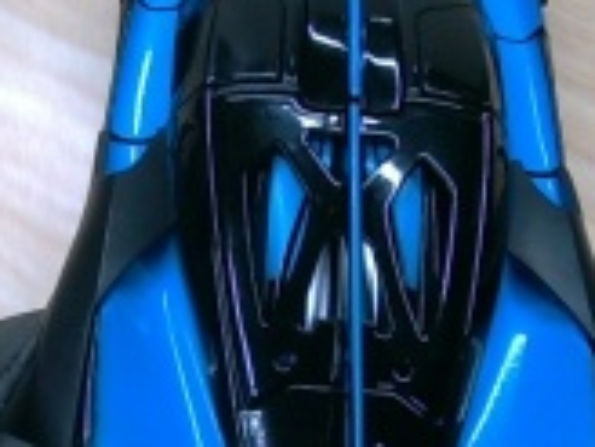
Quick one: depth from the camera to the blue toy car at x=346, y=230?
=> 7.7 centimetres
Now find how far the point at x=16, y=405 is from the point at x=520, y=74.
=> 7.0 centimetres
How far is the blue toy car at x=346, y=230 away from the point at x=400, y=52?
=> 2.3 centimetres
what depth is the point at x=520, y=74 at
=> 10.0 centimetres
